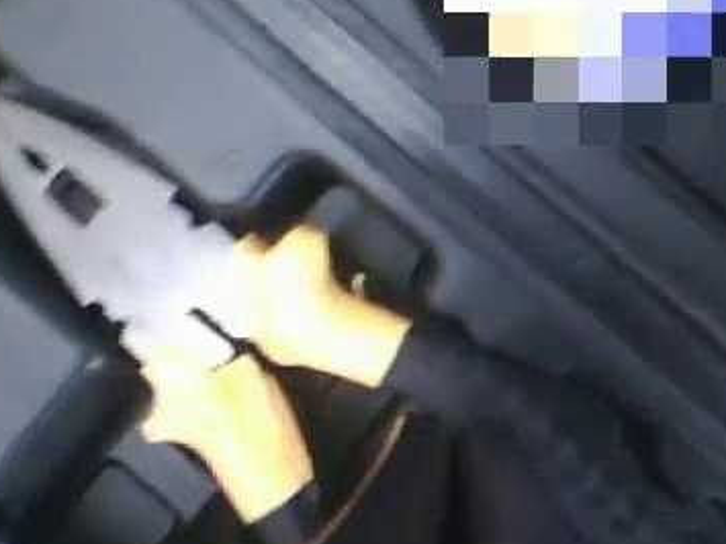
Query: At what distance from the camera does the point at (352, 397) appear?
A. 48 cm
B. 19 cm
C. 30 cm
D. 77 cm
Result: B.
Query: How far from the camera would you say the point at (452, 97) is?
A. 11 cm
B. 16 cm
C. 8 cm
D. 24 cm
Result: B.
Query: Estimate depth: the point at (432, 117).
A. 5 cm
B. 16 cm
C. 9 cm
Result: B.
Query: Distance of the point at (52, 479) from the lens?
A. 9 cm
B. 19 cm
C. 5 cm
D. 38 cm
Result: B.
